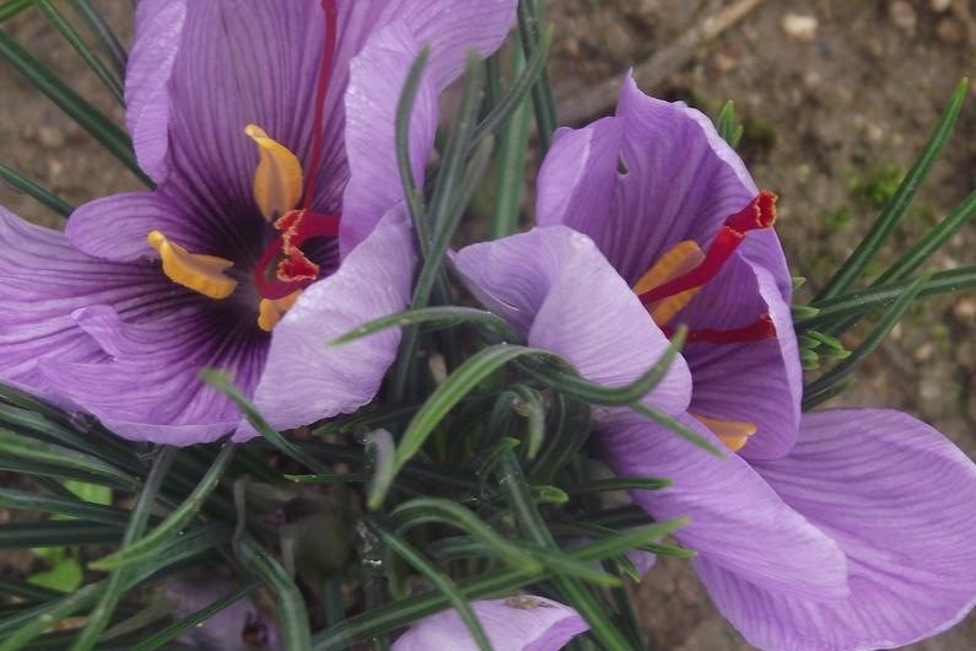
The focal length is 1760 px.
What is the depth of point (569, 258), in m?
0.136
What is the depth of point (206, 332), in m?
0.168
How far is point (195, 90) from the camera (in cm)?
15.9
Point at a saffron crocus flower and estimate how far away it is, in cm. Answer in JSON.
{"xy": [775, 463], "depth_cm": 16.6}
